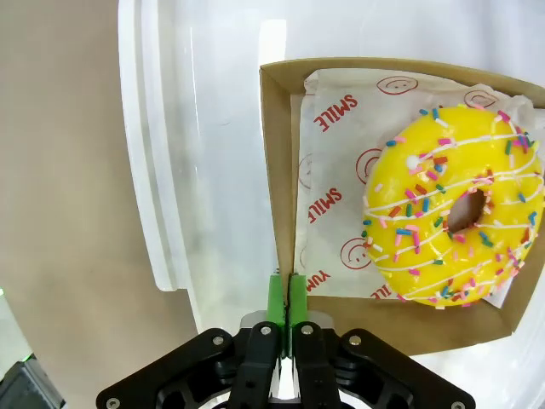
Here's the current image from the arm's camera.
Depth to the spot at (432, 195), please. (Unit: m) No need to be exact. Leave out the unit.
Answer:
0.11
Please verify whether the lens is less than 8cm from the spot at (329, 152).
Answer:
no
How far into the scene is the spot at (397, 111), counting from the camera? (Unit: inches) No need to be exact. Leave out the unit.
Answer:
5
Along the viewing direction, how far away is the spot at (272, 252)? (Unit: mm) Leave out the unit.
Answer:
168
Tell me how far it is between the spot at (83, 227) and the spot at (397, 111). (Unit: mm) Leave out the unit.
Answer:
212
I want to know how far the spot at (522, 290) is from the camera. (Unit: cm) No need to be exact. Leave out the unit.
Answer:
13
